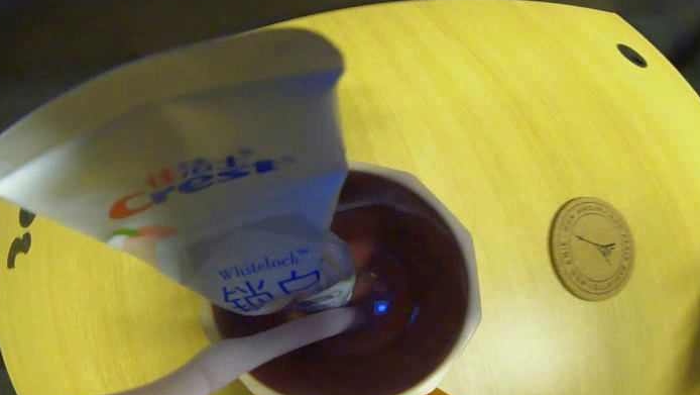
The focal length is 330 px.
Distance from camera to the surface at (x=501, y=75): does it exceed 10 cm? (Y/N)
Y
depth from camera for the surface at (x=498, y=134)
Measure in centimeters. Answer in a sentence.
The depth of the surface at (x=498, y=134) is 25.1 cm.
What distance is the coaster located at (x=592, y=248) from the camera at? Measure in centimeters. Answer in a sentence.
The camera is separated from the coaster located at (x=592, y=248) by 20.5 cm.
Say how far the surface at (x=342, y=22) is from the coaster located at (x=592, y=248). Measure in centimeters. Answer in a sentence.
The direct distance between the surface at (x=342, y=22) and the coaster located at (x=592, y=248) works out to 35.2 cm.
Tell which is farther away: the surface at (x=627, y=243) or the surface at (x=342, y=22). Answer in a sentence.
Of the surface at (x=627, y=243) and the surface at (x=342, y=22), the more distant from the viewpoint is the surface at (x=342, y=22).
